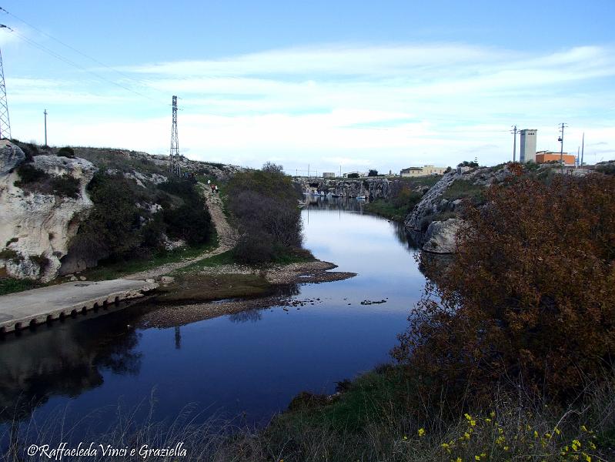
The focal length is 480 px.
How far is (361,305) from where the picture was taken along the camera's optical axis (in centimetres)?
2462

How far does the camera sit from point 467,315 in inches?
347

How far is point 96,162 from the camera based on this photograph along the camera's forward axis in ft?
131

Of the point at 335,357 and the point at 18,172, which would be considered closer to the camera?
the point at 335,357

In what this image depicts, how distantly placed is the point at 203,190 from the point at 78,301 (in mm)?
39518

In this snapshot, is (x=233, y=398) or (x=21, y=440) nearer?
(x=21, y=440)

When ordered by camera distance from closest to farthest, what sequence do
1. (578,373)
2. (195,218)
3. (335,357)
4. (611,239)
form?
(578,373), (611,239), (335,357), (195,218)

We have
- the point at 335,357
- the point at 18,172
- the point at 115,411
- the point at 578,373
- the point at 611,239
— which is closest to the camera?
the point at 578,373

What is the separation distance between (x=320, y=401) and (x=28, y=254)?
64.7ft

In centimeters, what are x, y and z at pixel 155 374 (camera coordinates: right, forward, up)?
(-505, 1598, -475)

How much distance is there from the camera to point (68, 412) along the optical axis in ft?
43.4

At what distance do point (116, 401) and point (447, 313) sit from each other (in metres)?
9.89

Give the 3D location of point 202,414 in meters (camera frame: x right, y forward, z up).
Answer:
(-2.86, 13.16, -5.01)

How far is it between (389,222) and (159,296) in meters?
49.4

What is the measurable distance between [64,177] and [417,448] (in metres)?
28.5

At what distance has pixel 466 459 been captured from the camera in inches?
211

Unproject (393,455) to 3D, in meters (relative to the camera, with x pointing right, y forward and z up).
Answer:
(1.05, 5.88, -2.74)

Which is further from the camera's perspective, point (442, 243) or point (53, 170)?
point (442, 243)

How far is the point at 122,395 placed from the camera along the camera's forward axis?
1426cm

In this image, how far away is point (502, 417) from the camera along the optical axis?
6.35m

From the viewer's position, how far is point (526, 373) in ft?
28.0

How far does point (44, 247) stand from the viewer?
2634cm

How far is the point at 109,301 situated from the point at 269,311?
8.00 metres
